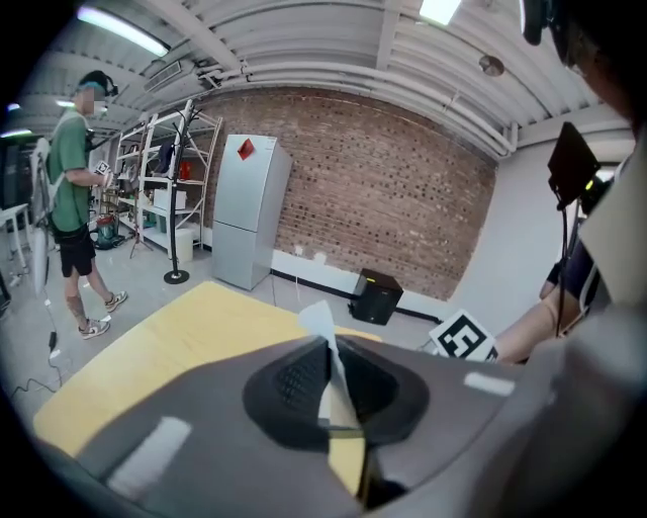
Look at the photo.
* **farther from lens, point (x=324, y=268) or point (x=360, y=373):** Point (x=324, y=268).
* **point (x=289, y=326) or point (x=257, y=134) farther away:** Point (x=257, y=134).
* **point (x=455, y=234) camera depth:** 166 cm.
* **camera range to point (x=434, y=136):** 134 cm.
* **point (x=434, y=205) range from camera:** 160 cm.
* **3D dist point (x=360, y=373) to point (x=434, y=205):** 212 cm.
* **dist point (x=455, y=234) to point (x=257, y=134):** 292 cm.
